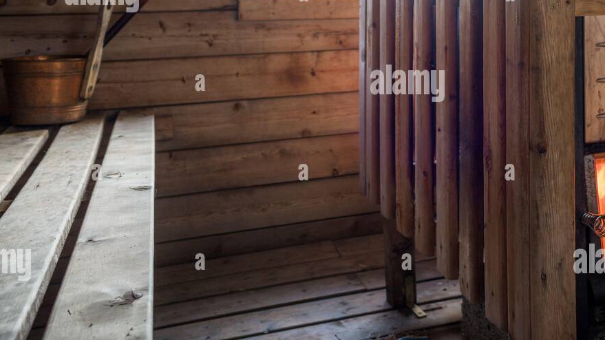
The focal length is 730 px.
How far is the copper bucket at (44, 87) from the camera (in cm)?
238.5
